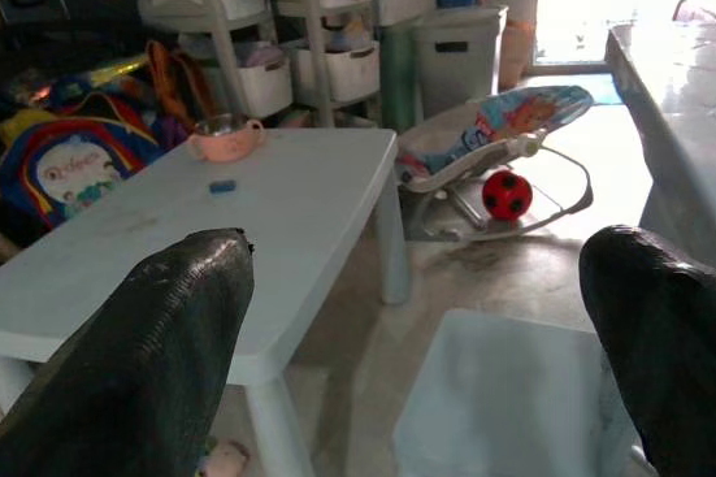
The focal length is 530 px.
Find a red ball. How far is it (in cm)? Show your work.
Pixel: (508, 194)
Opposite edges: (493, 220), (517, 174)
Apparent size = sqrt((517 - 493)**2 + (220 - 174)**2) = 52 px
True size ~ 14.3 cm
Depth = focal length * true size / apparent size = 530 * 14.3 / 52 = 145.8 cm
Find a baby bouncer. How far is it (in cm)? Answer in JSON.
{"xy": [499, 150], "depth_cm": 137.8}
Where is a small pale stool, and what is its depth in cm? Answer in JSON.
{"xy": [512, 415], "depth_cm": 67.0}
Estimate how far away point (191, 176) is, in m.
0.987
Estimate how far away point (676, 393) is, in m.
0.073
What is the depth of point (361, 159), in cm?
98.9
